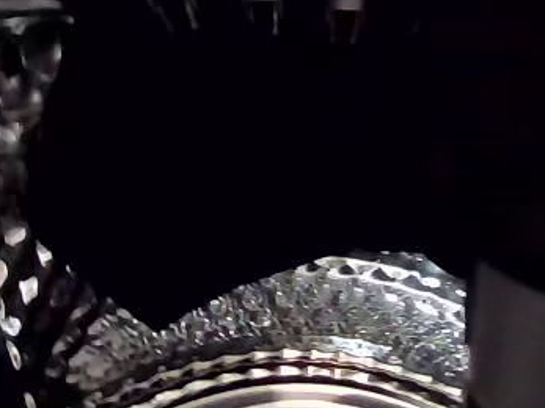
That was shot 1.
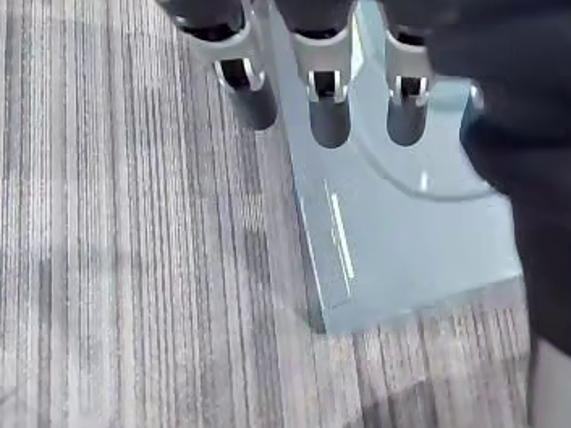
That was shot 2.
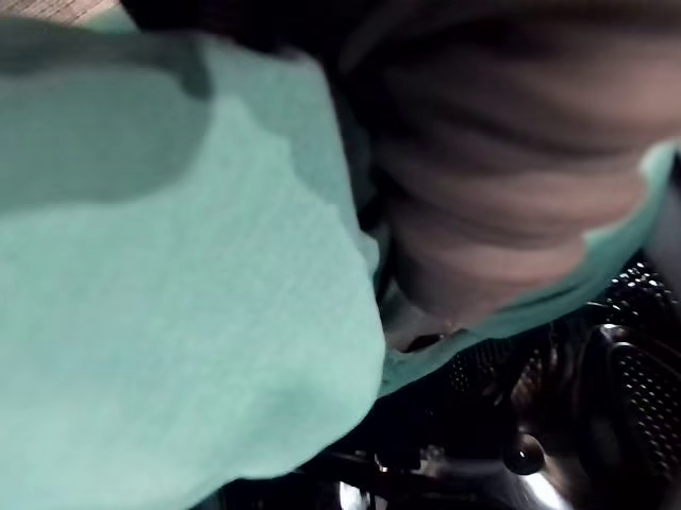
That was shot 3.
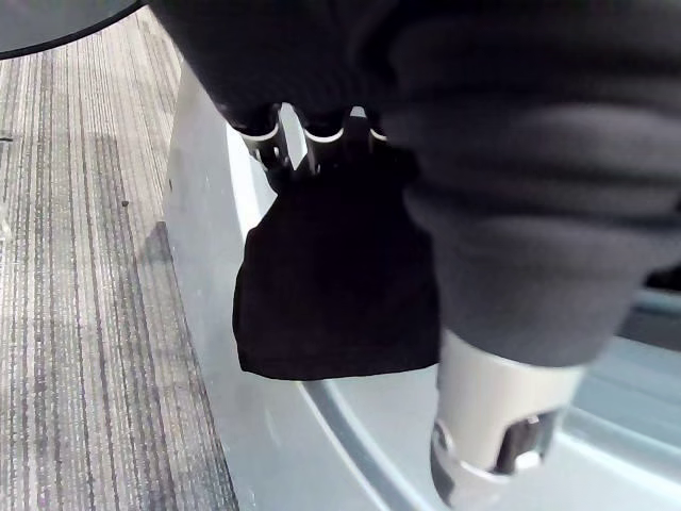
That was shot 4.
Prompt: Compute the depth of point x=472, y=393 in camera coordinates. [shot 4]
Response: 6.5 cm

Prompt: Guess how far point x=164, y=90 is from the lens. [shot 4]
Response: 67.1 cm

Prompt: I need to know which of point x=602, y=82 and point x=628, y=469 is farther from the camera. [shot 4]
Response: point x=628, y=469

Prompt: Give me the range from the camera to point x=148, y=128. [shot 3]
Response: 3.9 cm

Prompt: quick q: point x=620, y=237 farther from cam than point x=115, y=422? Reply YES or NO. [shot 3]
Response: YES

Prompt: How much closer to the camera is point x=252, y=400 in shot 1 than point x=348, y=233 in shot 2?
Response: 9.9 cm

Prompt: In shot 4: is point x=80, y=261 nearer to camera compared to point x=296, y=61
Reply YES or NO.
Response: NO

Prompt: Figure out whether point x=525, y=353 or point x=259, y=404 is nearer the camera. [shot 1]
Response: point x=525, y=353

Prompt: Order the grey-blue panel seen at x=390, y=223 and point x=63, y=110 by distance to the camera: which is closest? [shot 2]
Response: the grey-blue panel seen at x=390, y=223

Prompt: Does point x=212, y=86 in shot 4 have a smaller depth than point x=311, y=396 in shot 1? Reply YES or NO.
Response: YES

